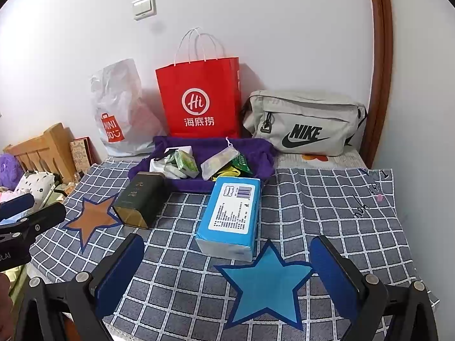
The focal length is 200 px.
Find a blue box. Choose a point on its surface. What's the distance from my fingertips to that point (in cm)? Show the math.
Where the fingertips would meet: at (229, 233), depth ≈ 12.9 cm
Blue box: at (227, 229), depth ≈ 30.5 cm
Forward = object depth - fingertip depth = 30.5 - 12.9 = 17.6 cm
Right of the fingertips ≈ -0.1 cm
Down from the fingertips ≈ 4.2 cm
Distance = √(forward² + right² + down²) = √(17.6² + (-0.1)² + 4.2²) = 18.1 cm
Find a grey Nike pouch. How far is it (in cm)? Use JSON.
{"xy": [311, 122], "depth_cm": 50.0}
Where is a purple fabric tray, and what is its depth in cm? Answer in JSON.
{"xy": [259, 153], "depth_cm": 52.6}
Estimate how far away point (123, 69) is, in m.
0.442
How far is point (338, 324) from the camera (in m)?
0.200
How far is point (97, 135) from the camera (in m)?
0.810
